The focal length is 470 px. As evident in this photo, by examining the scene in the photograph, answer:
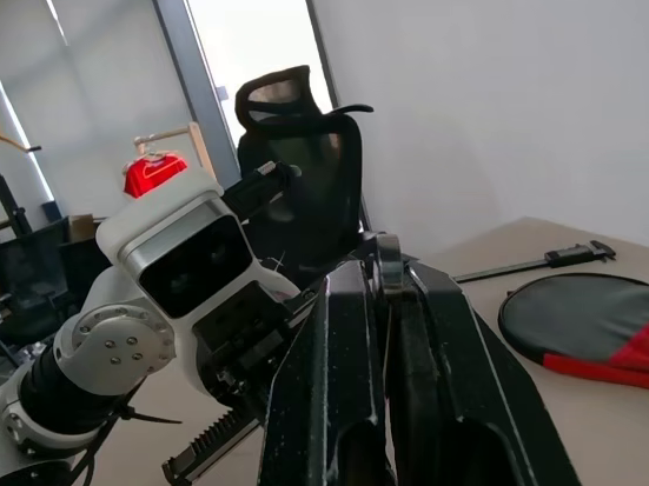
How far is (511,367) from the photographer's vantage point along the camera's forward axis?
0.208ft

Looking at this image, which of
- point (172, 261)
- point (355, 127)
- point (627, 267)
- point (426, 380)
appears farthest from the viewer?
point (355, 127)

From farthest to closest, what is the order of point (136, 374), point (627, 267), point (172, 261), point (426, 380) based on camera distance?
point (627, 267)
point (136, 374)
point (172, 261)
point (426, 380)

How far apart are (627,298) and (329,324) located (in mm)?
510

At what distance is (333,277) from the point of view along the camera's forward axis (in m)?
0.084

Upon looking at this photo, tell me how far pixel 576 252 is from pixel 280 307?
533 mm

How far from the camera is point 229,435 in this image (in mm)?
201

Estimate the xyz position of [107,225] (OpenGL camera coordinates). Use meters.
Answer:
(-0.083, 0.007, -0.180)

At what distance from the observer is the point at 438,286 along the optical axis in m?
0.078

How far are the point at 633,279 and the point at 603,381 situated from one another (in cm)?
15.3

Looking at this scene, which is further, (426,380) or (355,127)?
(355,127)

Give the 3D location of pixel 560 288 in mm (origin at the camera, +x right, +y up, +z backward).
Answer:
(271, -53, -527)

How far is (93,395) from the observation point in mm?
267

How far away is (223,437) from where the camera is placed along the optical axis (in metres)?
0.201

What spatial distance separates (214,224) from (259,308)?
0.044 metres

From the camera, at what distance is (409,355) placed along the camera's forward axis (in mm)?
66

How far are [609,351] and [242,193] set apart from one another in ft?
1.194

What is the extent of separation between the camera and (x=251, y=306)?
198 millimetres

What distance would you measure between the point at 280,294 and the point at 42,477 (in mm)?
205

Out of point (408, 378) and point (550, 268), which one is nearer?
point (408, 378)

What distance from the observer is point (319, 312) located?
0.245ft

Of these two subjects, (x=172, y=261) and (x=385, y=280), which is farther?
(x=172, y=261)

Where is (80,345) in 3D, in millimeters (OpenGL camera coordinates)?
(-130, -55, -248)
